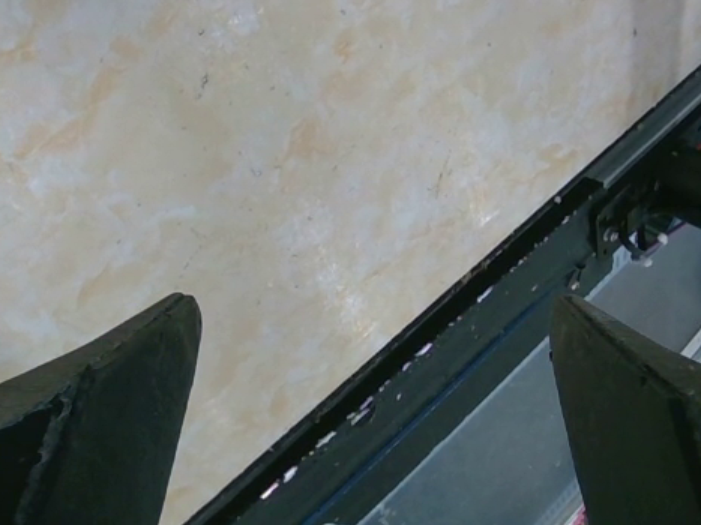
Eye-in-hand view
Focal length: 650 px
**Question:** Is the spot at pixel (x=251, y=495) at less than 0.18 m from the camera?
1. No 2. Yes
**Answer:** 1.

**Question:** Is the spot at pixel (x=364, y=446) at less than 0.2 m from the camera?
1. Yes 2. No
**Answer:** 2.

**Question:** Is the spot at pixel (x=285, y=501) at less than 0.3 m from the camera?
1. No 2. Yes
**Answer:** 1.

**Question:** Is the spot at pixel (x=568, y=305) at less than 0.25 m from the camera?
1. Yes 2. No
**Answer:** 1.

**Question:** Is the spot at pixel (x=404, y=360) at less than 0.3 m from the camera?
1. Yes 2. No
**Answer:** 2.

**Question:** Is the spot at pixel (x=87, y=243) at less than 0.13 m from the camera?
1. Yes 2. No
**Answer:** 2.

